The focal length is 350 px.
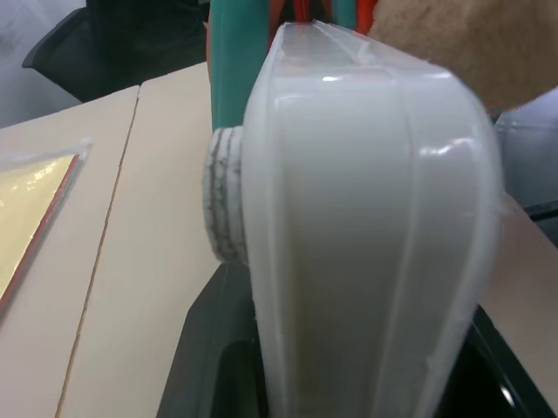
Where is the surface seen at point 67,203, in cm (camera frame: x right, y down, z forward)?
(-25.2, -0.8, 40.5)

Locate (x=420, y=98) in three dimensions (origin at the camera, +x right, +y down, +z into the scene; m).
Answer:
(0.026, -0.021, 0.063)

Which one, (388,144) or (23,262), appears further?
(23,262)

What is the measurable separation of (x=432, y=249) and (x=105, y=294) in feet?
1.046

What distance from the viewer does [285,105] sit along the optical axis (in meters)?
0.061

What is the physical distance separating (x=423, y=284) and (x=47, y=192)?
48.0 cm

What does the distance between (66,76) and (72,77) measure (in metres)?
0.016

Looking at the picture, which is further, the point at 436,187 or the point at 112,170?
the point at 112,170

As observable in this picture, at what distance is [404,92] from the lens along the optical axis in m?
0.064

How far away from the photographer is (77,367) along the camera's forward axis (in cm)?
27.0

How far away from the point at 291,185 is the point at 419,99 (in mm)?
30

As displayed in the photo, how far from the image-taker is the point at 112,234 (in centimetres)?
36.0

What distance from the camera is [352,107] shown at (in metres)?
0.061

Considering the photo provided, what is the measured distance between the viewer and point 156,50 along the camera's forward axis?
0.884 meters

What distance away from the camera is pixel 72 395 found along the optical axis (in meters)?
0.257

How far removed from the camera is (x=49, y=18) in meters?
0.865

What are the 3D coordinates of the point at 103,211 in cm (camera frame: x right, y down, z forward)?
(-19.9, 0.1, 38.7)

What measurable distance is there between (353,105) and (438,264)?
0.032 metres

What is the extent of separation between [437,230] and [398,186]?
10mm

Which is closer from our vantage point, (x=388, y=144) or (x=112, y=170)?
(x=388, y=144)

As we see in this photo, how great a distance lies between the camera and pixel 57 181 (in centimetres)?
43.5
